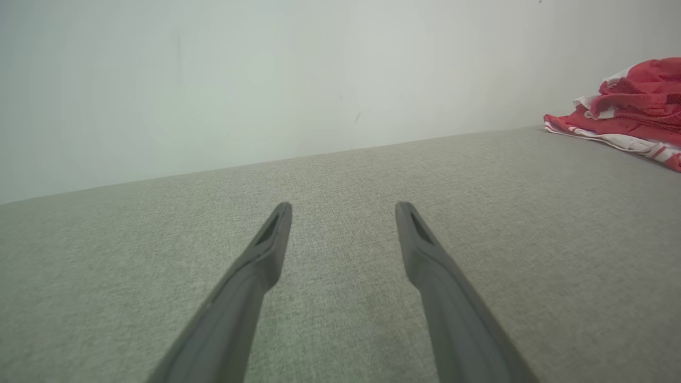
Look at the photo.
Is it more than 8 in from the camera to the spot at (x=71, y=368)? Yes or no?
no

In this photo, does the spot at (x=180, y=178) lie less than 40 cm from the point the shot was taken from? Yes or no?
yes

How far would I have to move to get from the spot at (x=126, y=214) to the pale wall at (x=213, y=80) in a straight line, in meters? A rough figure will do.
0.28

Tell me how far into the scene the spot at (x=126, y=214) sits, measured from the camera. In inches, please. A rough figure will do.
8

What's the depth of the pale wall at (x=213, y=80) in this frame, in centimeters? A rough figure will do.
40

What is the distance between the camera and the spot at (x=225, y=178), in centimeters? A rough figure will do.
26

